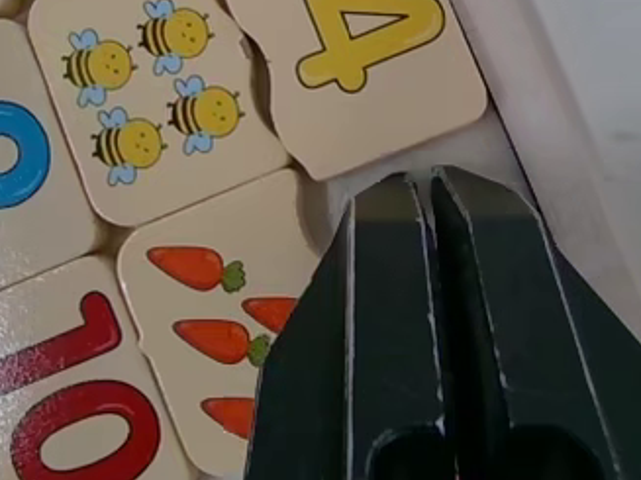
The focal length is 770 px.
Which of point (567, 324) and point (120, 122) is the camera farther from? point (120, 122)
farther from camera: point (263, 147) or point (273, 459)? point (263, 147)
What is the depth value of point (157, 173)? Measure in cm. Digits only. 10.9
